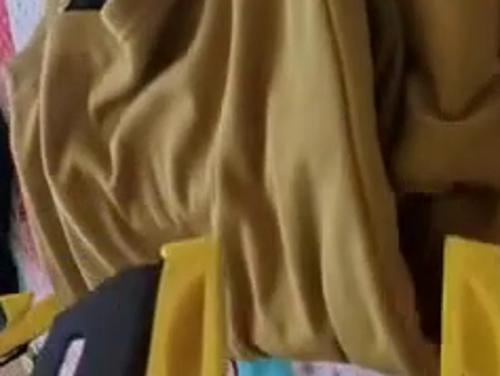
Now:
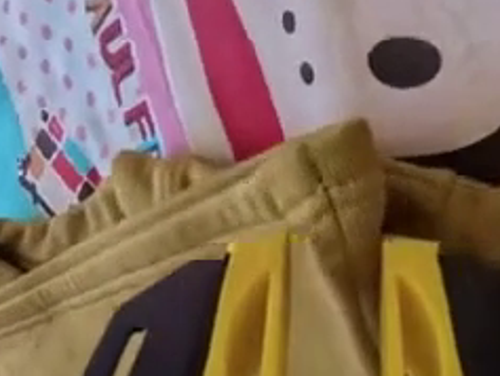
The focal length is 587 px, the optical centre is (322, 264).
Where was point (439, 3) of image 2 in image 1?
out of view
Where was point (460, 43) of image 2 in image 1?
out of view
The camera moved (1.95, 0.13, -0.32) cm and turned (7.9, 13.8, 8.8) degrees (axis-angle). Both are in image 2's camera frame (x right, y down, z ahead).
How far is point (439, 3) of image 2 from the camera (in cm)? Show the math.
In image 1: out of view, so can't triangulate
Depth ≈ 15.8 cm
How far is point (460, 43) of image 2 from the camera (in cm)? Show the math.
In image 1: out of view, so can't triangulate
Depth ≈ 16.0 cm
